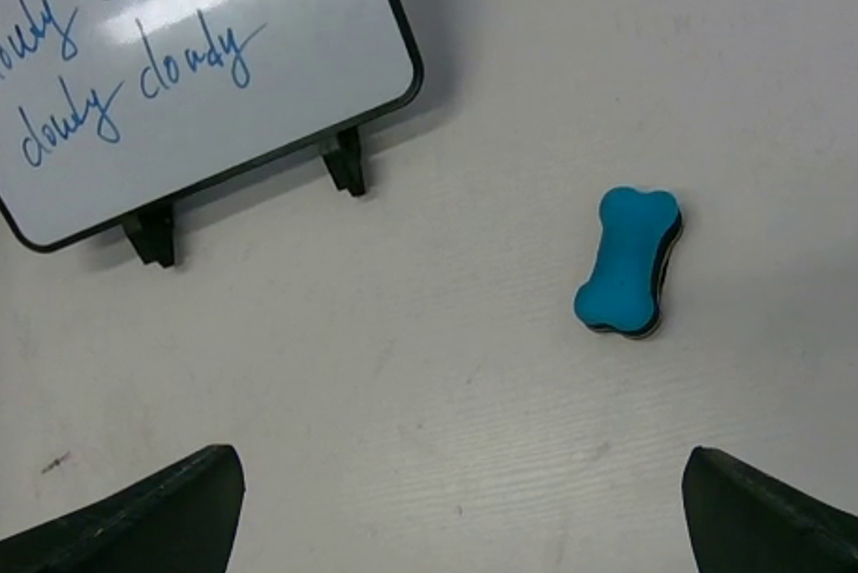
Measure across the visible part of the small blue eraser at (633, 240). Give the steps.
Actual size ≈ 7.0 cm
Endpoints: (612, 330), (646, 192)
Size in the image = √((646 − 612)² + (330 − 192)²) = 142 px
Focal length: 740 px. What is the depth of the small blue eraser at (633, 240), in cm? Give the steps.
Depth = focal length × actual size / size in the image = 740 × 7.0 / 142 = 36.5 cm
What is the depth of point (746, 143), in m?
0.364
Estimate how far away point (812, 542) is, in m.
0.093
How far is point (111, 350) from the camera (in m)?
0.504
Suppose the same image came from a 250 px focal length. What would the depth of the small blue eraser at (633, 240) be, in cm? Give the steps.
Depth = focal length × actual size / size in the image = 250 × 7.0 / 142 = 12.3 cm
